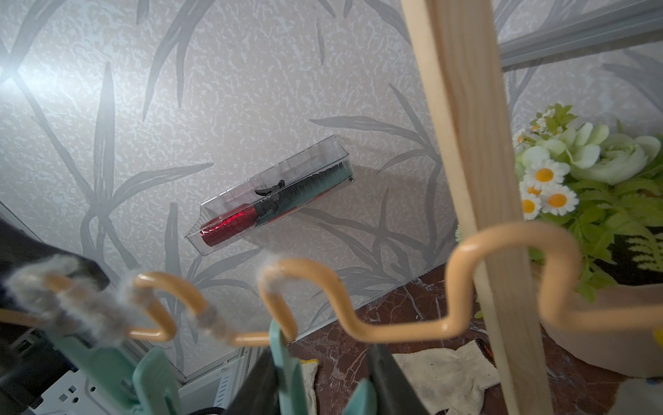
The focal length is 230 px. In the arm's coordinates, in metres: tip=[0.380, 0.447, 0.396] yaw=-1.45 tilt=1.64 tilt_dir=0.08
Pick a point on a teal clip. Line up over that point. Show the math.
Teal clip: at (282, 355)
Where the gripper would land: (325, 342)
Gap right in the picture ≈ -0.010 m
Gap up in the picture ≈ -0.012 m
Picture right, in the arm's axes = (cos(yaw), sin(yaw)) = (cos(-1.45), sin(-1.45)) = (0.121, -0.993)
Picture up, in the arm's axes = (-sin(yaw), cos(yaw)) = (0.993, 0.121)
Move = gap right * picture right + gap up * picture up = -0.010 * (0.121, -0.993) + (-0.012) * (0.993, 0.121) = (-0.013, 0.008) m
Goal = tip + move = (0.380, 0.447) + (-0.013, 0.008) = (0.367, 0.455) m
Distance to move = sqrt((-0.013)^2 + 0.008^2) = 0.015 m
Lined up before the move (within 0.02 m)? 0.015 < 0.02, so yes
